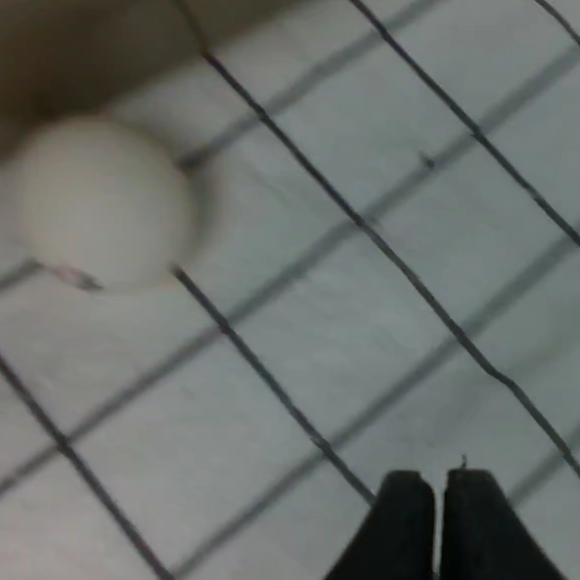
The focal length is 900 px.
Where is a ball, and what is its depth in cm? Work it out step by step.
Position in the image: (107, 205)
Edges: (107, 117), (107, 292)
Apparent span = 292 - 117 = 175 px
True span: about 4.4 cm
Depth = focal length * true span / apparent span = 900 * 4.4 / 175 = 22.6 cm
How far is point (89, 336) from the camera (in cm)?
24.3
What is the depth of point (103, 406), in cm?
23.9
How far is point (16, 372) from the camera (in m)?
0.235
